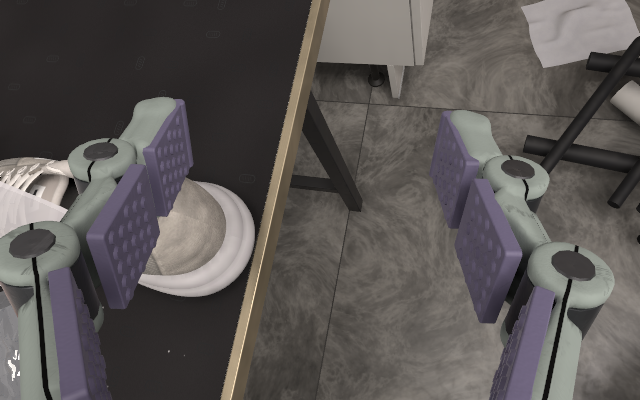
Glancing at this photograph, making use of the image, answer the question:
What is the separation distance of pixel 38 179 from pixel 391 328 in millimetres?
859

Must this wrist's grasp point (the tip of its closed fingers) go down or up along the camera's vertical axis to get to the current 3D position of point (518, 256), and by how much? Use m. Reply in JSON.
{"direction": "down", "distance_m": 0.022}

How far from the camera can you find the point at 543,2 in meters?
1.227

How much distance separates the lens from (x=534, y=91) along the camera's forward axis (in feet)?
3.815

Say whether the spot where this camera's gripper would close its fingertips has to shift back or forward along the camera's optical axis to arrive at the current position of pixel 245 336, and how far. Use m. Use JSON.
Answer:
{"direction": "forward", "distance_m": 0.231}

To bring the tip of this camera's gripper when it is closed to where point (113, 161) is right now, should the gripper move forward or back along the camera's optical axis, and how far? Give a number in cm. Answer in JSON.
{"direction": "back", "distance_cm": 2.6}

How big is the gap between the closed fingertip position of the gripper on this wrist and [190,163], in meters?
0.040

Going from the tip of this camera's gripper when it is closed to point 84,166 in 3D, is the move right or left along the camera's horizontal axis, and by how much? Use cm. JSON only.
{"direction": "left", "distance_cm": 5.1}

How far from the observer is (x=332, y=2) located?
0.932m

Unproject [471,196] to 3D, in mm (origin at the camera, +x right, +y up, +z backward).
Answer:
(36, 1, -117)

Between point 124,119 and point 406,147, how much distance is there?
83.3 centimetres

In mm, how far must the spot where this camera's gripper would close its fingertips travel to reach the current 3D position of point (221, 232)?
221

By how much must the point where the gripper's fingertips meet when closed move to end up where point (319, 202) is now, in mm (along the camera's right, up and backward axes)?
(1, -17, -1059)

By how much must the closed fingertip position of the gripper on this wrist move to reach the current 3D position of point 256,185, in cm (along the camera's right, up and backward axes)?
(-5.0, 0.1, -26.7)

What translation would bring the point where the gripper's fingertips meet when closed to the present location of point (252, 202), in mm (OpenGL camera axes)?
(-53, -13, -263)

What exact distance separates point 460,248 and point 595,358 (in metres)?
1.031

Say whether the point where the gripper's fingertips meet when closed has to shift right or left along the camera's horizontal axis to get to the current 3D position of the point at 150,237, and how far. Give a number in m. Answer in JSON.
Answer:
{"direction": "left", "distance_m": 0.039}

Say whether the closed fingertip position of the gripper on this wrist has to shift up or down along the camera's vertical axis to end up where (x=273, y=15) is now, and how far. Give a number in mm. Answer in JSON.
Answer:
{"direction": "up", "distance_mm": 159}

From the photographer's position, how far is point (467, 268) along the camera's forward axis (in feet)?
0.387

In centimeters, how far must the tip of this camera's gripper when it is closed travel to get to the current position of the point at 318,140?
65.8
